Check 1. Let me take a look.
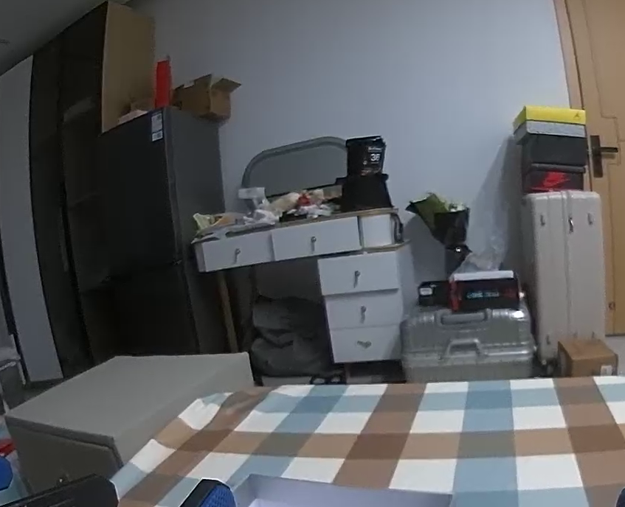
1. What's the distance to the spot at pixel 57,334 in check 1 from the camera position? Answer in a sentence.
Looking through the camera, the spot at pixel 57,334 in check 1 is about 2.70m away.
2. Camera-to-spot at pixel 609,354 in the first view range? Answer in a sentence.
The picture puts the spot at pixel 609,354 in the first view at a depth of 1.27m.
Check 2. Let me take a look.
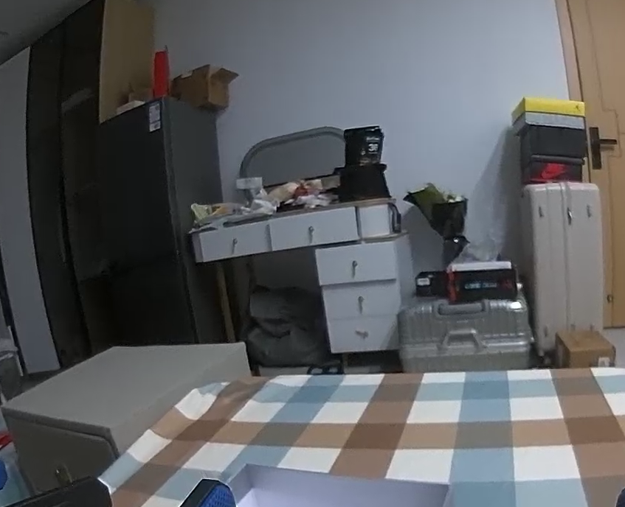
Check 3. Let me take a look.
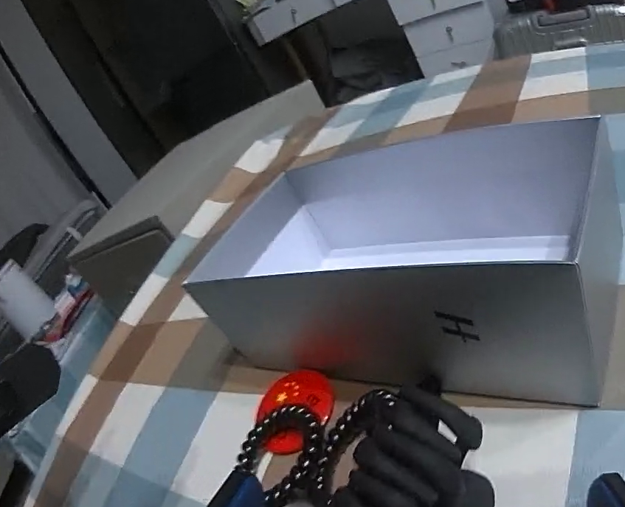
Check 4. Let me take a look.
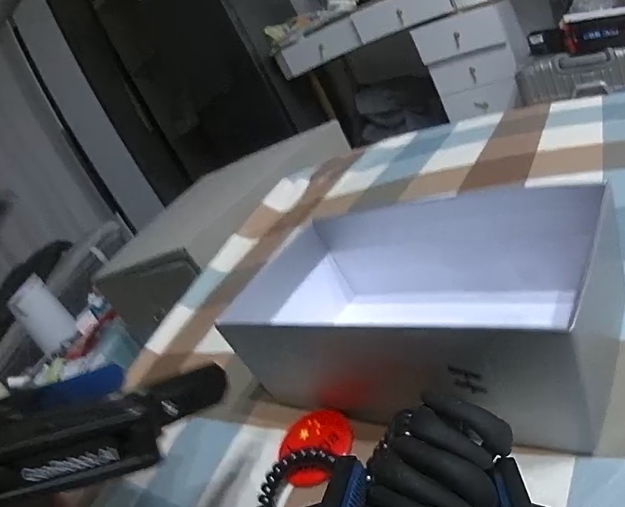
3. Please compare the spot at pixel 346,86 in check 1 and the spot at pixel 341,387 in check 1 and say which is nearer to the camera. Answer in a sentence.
From the camera's viewpoint, the closer of the spot at pixel 346,86 in check 1 and the spot at pixel 341,387 in check 1 is the spot at pixel 341,387 in check 1.
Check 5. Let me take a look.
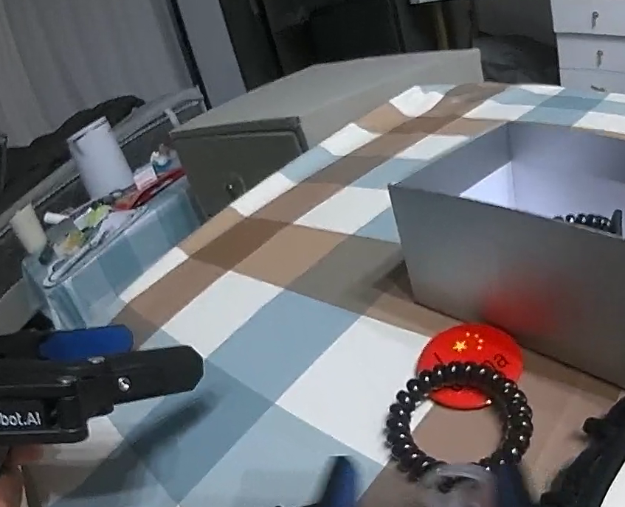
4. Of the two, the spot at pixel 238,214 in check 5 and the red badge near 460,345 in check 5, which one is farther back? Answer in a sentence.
As for the spot at pixel 238,214 in check 5 and the red badge near 460,345 in check 5, the farther away is the spot at pixel 238,214 in check 5.
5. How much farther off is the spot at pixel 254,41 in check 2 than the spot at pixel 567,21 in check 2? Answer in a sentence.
The front-to-back separation from the spot at pixel 567,21 in check 2 back to the spot at pixel 254,41 in check 2 is 0.59m.
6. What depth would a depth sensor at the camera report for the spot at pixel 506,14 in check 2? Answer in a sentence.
The spot at pixel 506,14 in check 2 has a depth from the camera of 1.95m.
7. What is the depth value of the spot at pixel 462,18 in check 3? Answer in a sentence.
The camera is separated from the spot at pixel 462,18 in check 3 by 1.47m.
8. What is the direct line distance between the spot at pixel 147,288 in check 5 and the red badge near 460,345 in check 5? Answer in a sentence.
A string stretched from the spot at pixel 147,288 in check 5 to the red badge near 460,345 in check 5 would measure 0.26m.
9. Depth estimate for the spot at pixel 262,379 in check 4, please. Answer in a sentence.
The z-distance from the camera to the spot at pixel 262,379 in check 4 is 0.25m.
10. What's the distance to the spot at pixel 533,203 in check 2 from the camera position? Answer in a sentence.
The camera's distance to the spot at pixel 533,203 in check 2 comes out to 1.55m.
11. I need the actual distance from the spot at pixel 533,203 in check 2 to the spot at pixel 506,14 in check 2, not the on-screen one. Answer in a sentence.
Going straight from the spot at pixel 533,203 in check 2 to the spot at pixel 506,14 in check 2 covers 1.14m.
